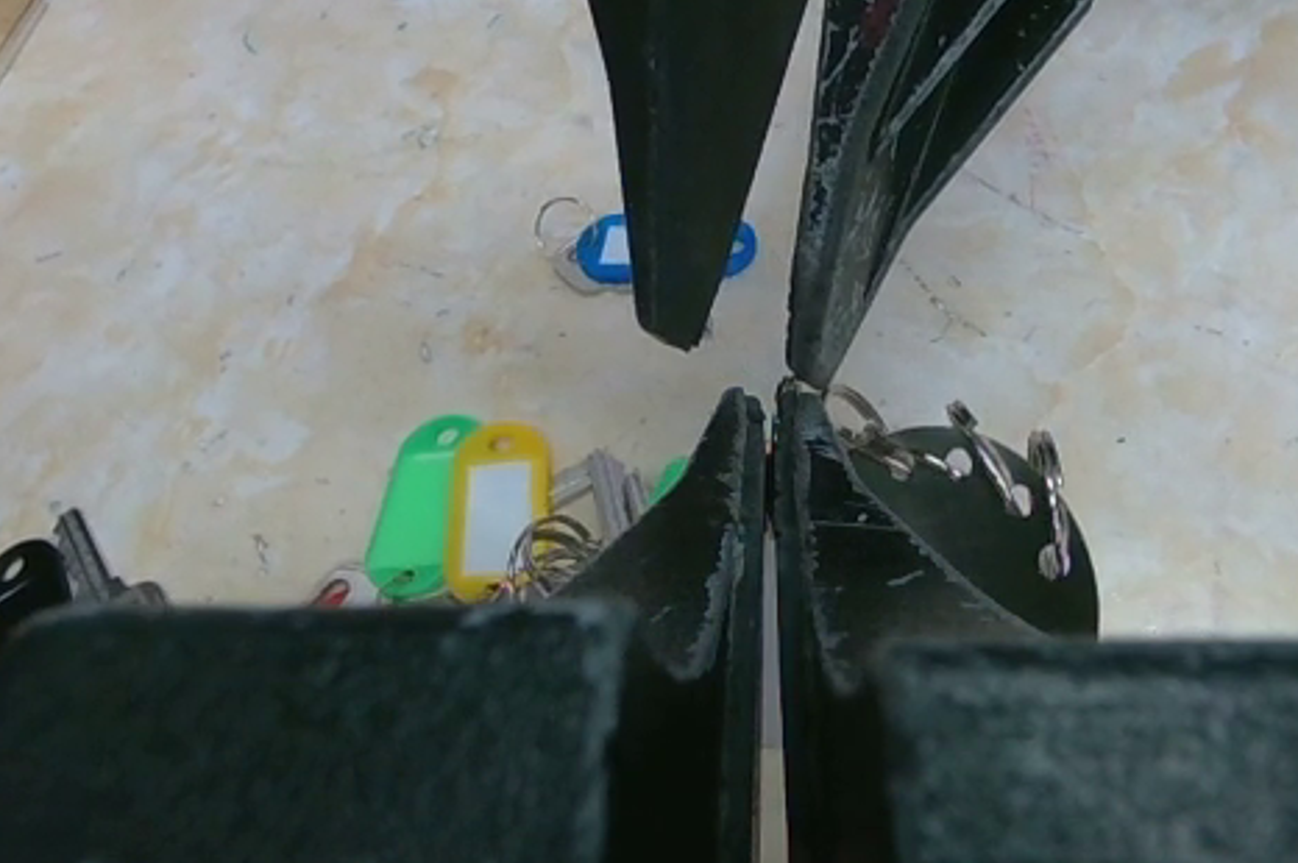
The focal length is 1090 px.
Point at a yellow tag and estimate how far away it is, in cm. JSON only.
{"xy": [505, 460], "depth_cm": 25.4}
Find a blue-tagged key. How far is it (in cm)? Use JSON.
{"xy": [603, 246], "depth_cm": 29.4}
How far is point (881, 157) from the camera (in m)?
0.145
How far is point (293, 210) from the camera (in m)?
0.326
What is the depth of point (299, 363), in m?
0.287
